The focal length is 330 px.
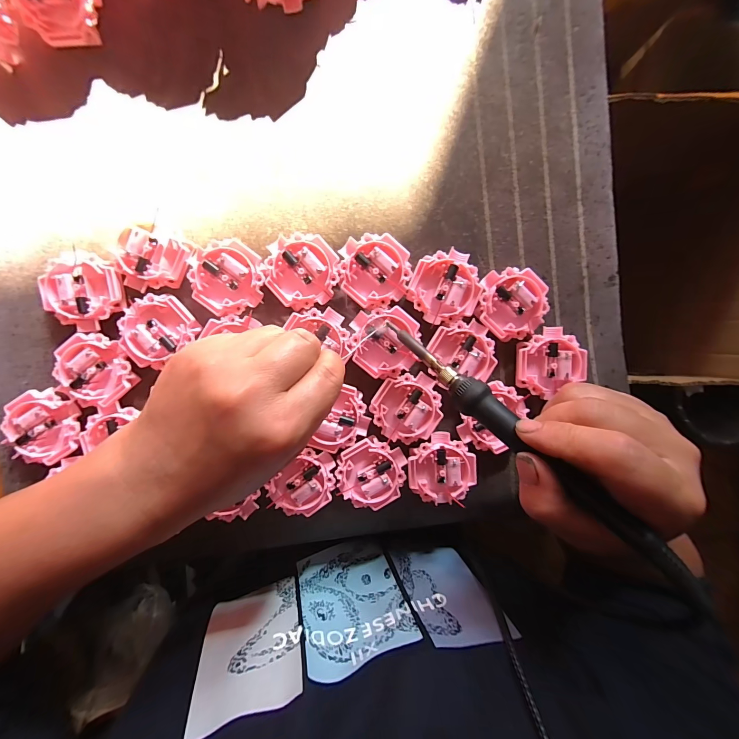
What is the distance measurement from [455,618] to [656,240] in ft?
2.844

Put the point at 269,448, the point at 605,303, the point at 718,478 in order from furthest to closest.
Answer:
1. the point at 718,478
2. the point at 605,303
3. the point at 269,448

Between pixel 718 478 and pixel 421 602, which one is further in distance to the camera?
pixel 718 478

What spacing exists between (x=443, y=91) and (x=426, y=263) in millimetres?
130

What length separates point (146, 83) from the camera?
241 mm

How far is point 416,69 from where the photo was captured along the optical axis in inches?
9.86

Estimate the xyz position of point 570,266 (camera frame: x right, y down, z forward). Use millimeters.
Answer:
(160, -82, 267)

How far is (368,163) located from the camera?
253 millimetres

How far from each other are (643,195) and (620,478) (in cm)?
93.4

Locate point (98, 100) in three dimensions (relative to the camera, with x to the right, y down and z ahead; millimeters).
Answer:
(-195, -194, 241)

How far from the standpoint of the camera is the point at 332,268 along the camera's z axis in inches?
9.61

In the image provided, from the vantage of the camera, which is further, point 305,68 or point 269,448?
point 305,68

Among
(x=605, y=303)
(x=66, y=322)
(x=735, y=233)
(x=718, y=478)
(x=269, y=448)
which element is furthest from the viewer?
(x=718, y=478)

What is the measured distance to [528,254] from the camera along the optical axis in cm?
26.5

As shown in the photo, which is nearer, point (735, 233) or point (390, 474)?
point (390, 474)

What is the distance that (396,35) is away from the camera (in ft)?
0.813

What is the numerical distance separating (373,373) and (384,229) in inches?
4.36

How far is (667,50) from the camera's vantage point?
2.366 feet

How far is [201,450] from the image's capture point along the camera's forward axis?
5.98 inches

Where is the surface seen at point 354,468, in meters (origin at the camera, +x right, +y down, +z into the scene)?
(-0.012, 0.079, 0.265)

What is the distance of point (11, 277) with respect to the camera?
249mm

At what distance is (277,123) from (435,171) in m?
0.122

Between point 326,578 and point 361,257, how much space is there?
0.895 feet
